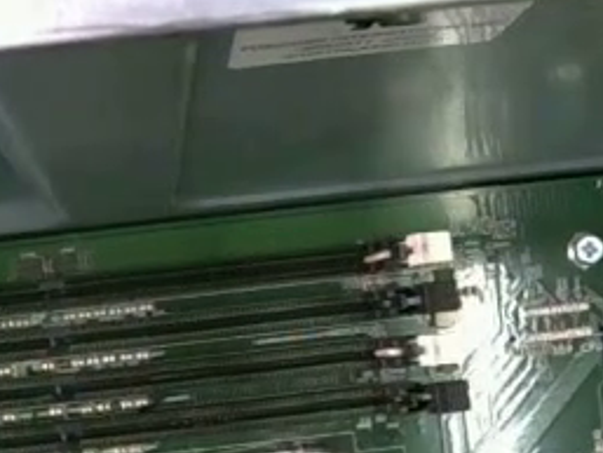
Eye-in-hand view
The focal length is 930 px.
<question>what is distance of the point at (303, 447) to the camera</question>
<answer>Approximately 7.9 inches</answer>
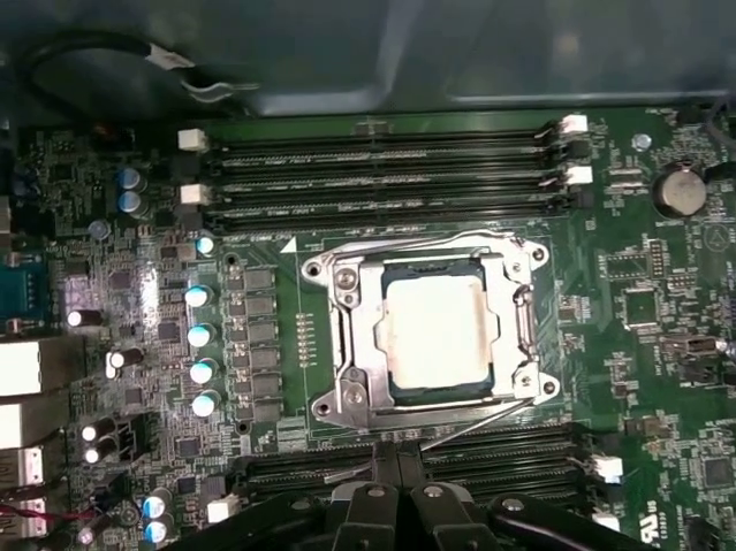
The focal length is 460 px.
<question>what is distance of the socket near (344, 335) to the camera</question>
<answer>Approximately 7.1 inches</answer>
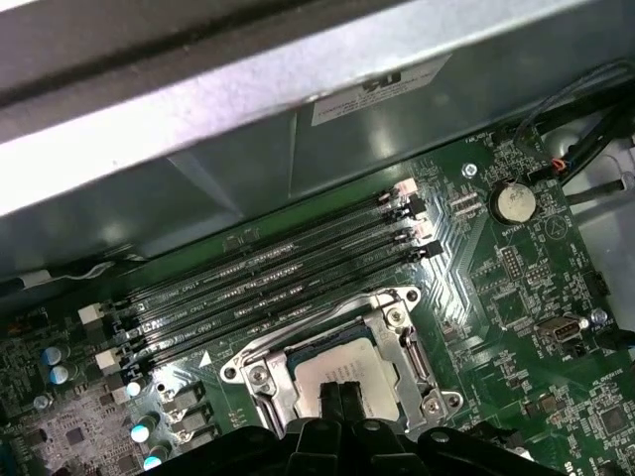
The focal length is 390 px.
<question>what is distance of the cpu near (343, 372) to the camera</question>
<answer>Approximately 7.1 inches</answer>
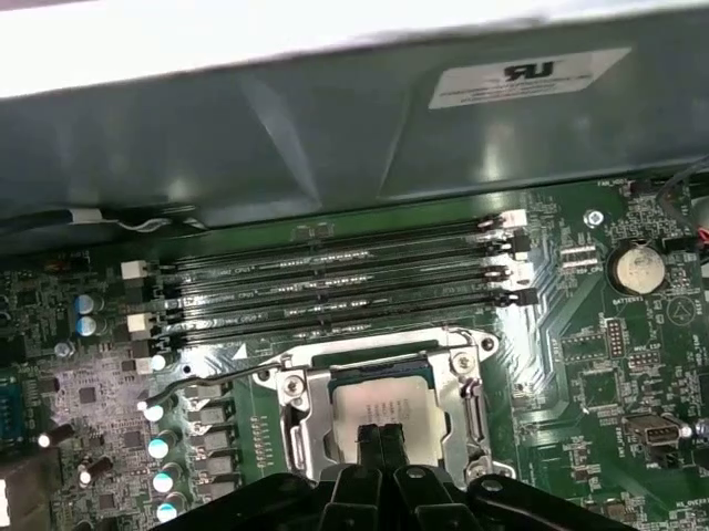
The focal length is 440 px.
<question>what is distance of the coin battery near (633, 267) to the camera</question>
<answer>Approximately 7.1 inches</answer>
